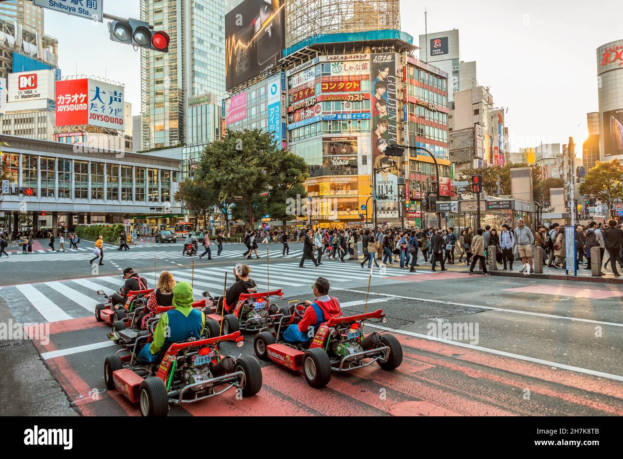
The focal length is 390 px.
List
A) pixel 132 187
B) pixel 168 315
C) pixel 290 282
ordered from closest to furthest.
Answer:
pixel 168 315 < pixel 290 282 < pixel 132 187

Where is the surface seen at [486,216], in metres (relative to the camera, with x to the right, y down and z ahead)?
(12.43, -0.92, 27.45)

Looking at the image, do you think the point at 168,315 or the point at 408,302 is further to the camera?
the point at 408,302

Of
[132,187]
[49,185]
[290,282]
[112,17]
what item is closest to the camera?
[112,17]

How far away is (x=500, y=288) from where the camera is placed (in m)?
13.0

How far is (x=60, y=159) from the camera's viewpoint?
67.6 m

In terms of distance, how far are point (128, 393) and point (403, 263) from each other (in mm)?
16939

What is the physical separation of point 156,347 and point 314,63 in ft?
217

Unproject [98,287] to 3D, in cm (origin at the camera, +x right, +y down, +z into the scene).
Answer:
(-764, 207, 1384)

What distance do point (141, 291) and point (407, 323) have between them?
18.2ft

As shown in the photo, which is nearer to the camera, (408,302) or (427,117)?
(408,302)

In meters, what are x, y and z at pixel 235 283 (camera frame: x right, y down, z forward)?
(-1.53, 1.09, 7.80)

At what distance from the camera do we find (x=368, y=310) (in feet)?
30.8

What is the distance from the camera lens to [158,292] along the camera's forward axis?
6.04 m

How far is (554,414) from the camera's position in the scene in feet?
13.4

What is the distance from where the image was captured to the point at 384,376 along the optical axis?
17.4 ft

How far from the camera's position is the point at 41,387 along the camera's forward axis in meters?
5.08

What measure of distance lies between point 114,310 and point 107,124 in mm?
41687

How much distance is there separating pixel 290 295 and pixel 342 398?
22.6 feet

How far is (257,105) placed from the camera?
76750mm

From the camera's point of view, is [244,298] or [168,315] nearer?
[168,315]

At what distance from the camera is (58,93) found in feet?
146

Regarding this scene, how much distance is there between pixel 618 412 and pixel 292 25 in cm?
7930
